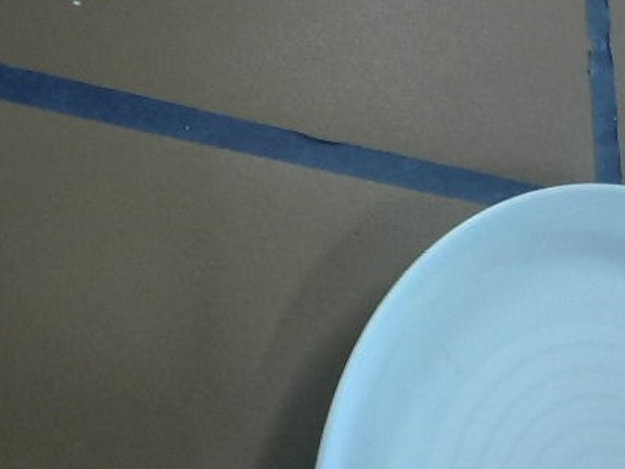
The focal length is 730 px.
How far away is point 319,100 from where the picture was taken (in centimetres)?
20.5

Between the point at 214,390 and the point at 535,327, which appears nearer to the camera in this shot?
the point at 214,390

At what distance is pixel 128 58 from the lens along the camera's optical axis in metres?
0.189

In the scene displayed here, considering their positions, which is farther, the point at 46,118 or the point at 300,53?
the point at 300,53

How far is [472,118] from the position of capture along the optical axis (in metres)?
0.221

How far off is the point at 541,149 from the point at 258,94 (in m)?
0.091

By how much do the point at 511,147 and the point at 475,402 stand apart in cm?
7.8

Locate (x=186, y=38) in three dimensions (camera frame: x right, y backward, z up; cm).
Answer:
(-3.5, -19.6, 5.4)

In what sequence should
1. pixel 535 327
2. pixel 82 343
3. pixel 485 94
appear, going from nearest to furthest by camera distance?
pixel 82 343 → pixel 535 327 → pixel 485 94

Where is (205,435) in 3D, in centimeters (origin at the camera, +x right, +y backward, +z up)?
(-2.5, -17.4, -4.7)

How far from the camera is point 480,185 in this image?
21.7cm

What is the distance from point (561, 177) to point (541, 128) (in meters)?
0.016

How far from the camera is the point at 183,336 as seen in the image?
6.99 inches

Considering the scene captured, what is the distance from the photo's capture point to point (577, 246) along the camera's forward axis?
0.207 m

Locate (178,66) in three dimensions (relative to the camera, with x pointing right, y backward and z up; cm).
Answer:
(-3.6, -19.3, 4.6)

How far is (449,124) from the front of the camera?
0.218 m

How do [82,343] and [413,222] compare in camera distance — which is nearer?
[82,343]

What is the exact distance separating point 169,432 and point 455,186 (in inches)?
4.14

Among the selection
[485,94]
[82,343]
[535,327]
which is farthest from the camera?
[485,94]

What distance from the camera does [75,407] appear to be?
166 millimetres

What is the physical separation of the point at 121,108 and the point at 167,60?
20 millimetres

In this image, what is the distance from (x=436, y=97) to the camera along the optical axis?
219mm

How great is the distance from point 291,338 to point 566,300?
79 millimetres
